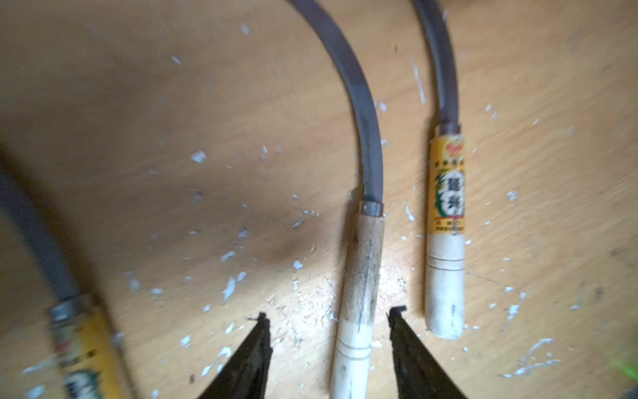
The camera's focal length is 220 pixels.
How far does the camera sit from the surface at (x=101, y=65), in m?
About 0.130 m
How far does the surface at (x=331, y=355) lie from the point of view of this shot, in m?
About 0.158 m
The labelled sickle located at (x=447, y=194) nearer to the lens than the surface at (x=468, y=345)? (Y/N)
Y
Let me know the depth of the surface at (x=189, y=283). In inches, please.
About 5.6 in
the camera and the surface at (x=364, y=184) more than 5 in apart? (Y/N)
Y
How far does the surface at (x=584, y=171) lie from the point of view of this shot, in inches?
About 7.4 in
